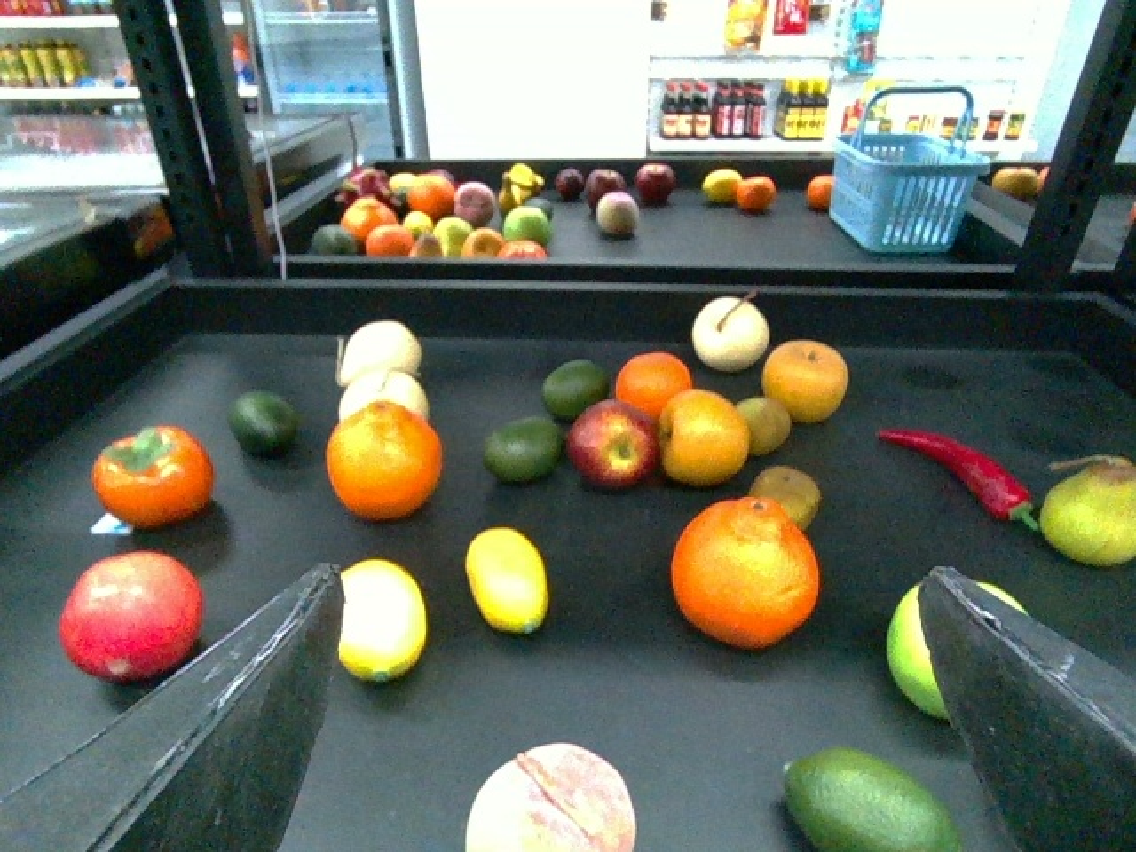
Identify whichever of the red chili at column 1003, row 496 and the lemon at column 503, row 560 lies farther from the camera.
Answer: The red chili.
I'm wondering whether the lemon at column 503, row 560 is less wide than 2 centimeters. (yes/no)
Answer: No.
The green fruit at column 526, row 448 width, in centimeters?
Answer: 8.1 centimeters.
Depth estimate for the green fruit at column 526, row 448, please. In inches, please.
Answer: 26.8 inches.
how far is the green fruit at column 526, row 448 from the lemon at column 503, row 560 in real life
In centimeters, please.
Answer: 16.7 centimeters.
